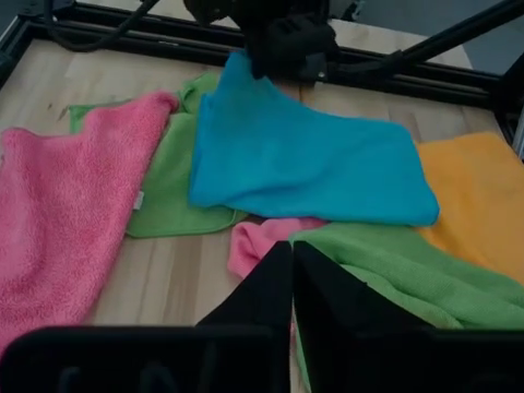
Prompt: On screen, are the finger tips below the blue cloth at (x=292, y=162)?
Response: yes

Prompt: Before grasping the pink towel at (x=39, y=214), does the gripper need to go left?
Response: yes

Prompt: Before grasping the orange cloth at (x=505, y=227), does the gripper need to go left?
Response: no

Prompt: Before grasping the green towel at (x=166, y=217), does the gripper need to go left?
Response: yes

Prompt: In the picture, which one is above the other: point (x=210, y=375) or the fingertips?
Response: the fingertips

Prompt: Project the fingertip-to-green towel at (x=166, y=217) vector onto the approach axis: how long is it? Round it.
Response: 25 centimetres

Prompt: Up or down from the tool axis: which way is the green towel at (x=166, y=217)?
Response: down

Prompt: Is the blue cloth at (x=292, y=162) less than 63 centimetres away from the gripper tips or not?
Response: yes

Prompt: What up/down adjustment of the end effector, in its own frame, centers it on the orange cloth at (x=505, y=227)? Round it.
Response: 13 centimetres down

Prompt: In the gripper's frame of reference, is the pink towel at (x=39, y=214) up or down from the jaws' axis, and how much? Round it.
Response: 7 centimetres down

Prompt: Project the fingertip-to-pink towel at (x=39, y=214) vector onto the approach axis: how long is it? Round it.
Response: 21 centimetres

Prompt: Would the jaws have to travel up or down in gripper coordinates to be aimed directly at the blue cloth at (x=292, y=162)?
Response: down

